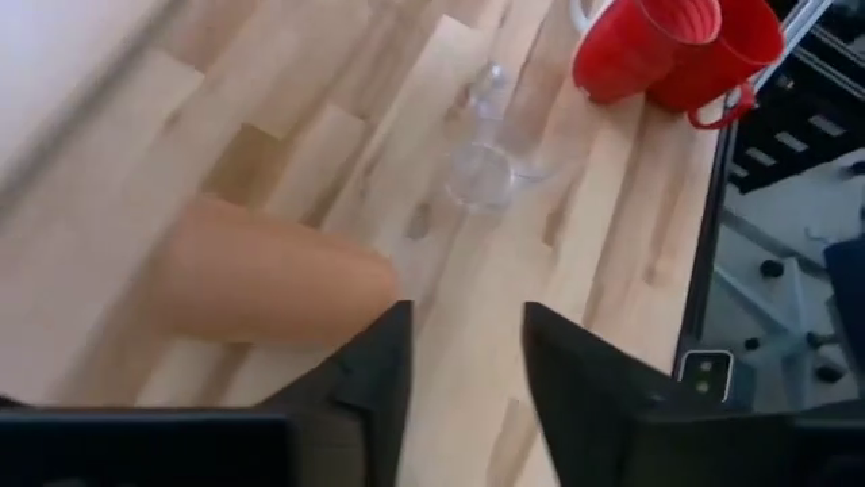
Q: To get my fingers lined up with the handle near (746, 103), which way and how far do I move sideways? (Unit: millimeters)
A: 259 millimeters to the right
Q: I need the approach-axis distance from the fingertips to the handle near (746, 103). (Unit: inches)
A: 11.8 inches
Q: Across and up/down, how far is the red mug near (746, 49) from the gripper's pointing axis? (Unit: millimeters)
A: 275 millimeters to the right, 90 millimeters up
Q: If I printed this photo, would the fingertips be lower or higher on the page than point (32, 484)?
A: higher
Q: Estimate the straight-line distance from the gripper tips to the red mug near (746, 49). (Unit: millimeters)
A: 447 millimeters
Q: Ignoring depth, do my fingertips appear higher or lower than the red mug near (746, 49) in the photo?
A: lower
